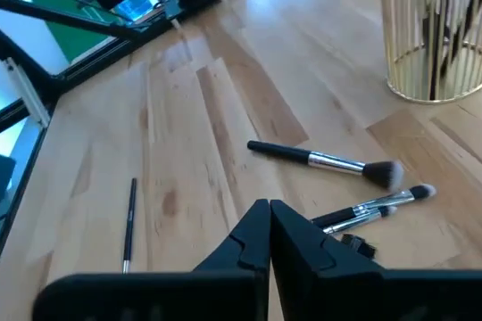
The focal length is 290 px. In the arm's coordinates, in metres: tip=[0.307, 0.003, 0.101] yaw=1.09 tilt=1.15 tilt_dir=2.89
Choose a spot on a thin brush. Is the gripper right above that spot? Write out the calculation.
Thin brush: pixel (378, 213)
Where the gripper would land: (339, 295)
Gap right in the picture ≈ 0.038 m
Gap up in the picture ≈ 0.049 m
Picture right, in the arm's axes = (cos(yaw), sin(yaw)) = (cos(1.09), sin(1.09)) = (0.462, 0.887)
Picture up, in the arm's axes = (-sin(yaw), cos(yaw)) = (-0.887, 0.462)
Move = gap right * picture right + gap up * picture up = 0.038 * (0.462, 0.887) + 0.049 * (-0.887, 0.462) = (-0.026, 0.056) m
Goal = tip + move = (0.307, 0.003) + (-0.026, 0.056) = (0.281, 0.059) m
Distance to move = sqrt((-0.026)^2 + 0.056^2) = 0.062 m
Lined up (within 0.02 m)? 0.062 >= 0.02, so no
